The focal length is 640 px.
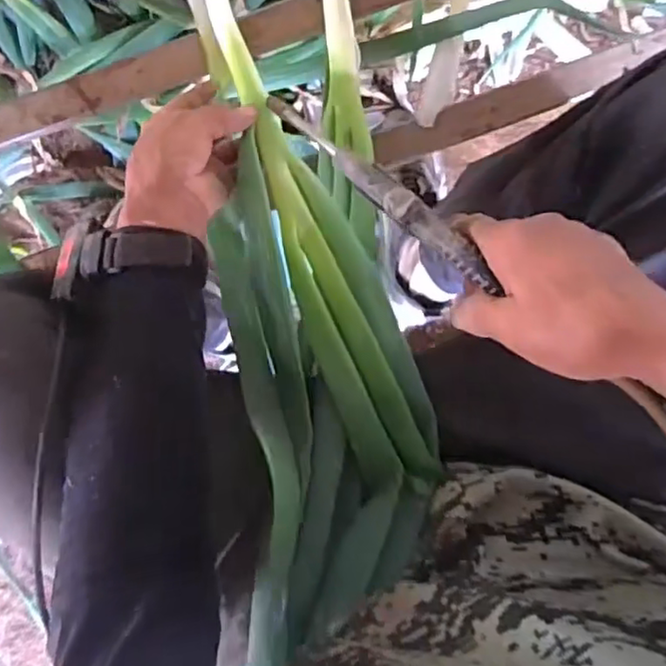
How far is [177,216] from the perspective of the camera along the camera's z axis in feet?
1.423

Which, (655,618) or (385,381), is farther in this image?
(385,381)

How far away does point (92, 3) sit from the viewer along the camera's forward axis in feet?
2.501

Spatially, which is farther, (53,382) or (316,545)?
(316,545)

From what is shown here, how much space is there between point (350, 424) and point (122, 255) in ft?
0.656

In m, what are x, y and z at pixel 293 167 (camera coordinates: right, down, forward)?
(-0.033, -0.133, 0.487)

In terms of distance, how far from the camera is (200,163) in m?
0.448

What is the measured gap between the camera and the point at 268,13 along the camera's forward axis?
0.607 meters

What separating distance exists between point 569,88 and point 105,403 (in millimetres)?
543

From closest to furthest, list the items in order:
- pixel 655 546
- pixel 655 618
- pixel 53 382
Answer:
pixel 655 618
pixel 53 382
pixel 655 546

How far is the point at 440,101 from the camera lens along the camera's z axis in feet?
2.058

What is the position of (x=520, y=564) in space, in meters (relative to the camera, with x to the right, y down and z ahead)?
(0.120, 0.145, 0.464)

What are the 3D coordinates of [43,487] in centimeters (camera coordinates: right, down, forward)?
(-17.1, 8.6, 38.1)

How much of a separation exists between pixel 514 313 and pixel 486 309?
0.076 ft

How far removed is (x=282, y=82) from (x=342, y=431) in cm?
52.8

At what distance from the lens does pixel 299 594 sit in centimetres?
44.7

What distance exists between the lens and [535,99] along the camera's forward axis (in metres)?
0.647

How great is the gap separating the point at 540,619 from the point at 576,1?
85.0cm

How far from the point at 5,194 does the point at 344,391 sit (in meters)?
0.607

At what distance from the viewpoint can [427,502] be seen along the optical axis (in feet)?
1.592

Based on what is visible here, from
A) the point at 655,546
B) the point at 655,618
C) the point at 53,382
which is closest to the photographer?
the point at 655,618

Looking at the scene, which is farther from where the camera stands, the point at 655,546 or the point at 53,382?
the point at 655,546

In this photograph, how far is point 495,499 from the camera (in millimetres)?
473
